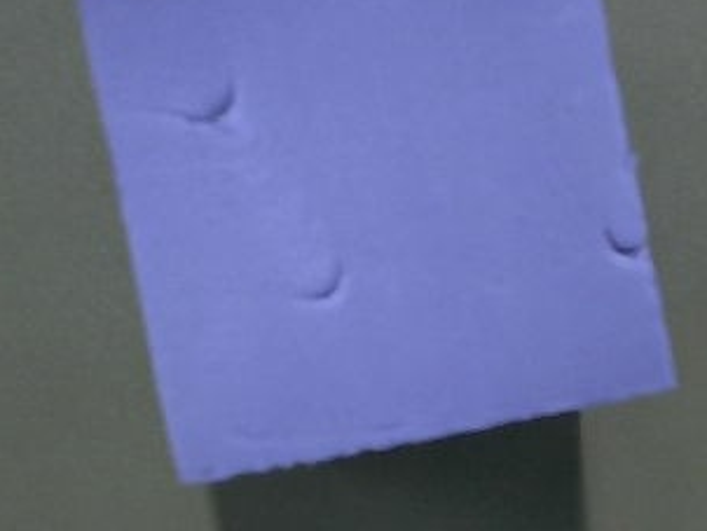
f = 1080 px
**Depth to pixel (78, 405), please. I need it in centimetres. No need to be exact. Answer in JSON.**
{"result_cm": 19}

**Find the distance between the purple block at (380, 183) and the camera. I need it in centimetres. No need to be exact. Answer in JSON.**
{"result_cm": 13}

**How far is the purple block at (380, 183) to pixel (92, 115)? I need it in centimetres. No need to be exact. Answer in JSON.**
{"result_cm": 8}

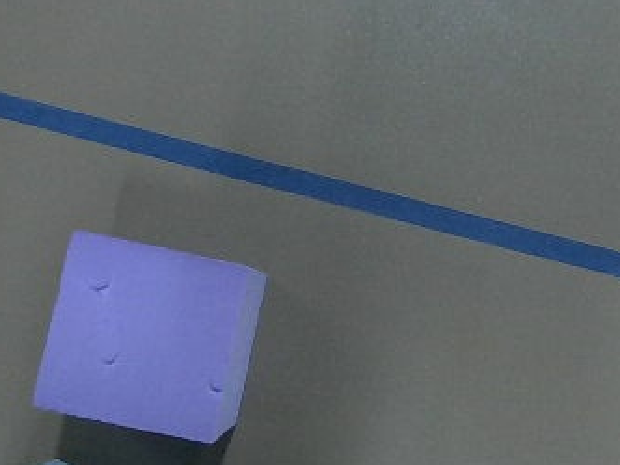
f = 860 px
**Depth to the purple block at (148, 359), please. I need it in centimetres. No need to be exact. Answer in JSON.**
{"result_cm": 29}

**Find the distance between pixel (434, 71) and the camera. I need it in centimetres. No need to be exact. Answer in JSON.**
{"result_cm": 35}

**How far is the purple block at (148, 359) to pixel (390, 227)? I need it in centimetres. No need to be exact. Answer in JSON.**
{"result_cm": 11}

